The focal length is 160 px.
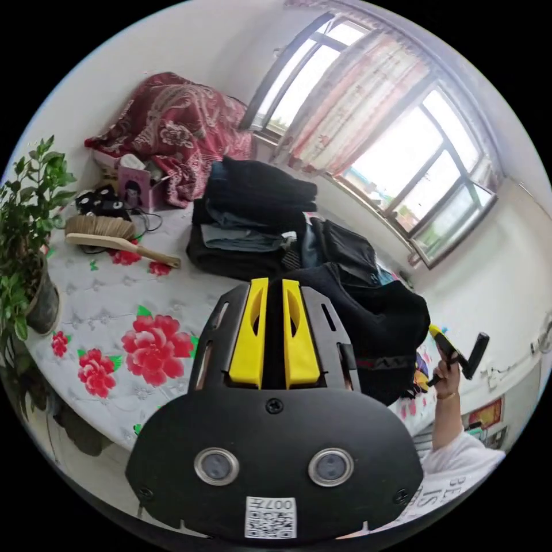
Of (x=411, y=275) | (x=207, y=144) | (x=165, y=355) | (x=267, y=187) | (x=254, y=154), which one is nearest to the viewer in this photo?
(x=165, y=355)

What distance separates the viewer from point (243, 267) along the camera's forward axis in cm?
65.2

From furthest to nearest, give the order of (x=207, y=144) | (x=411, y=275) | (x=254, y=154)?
(x=411, y=275) → (x=254, y=154) → (x=207, y=144)

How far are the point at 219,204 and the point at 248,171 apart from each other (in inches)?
5.68

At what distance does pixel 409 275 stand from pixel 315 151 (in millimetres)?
2252

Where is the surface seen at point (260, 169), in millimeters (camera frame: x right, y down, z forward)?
(-58, -361, 452)

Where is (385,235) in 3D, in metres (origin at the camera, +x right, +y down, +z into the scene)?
(1.403, -0.587, 1.786)

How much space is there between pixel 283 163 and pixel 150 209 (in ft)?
4.34

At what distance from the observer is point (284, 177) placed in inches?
19.87

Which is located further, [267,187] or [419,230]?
[419,230]

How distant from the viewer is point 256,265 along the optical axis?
669 mm

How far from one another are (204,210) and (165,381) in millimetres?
571

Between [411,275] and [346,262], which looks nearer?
[346,262]

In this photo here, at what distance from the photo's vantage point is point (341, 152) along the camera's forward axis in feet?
3.95

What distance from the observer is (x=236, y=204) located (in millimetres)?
487

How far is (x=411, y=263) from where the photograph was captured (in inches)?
73.76

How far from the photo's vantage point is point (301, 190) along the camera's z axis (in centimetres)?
54.0

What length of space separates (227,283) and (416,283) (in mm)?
2761

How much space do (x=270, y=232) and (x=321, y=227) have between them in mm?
216

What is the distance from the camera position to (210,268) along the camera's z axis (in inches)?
23.32

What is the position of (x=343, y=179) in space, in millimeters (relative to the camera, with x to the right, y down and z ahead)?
(773, -1185, 1596)

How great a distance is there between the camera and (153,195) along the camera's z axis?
1.866 feet

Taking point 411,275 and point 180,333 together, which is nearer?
point 180,333
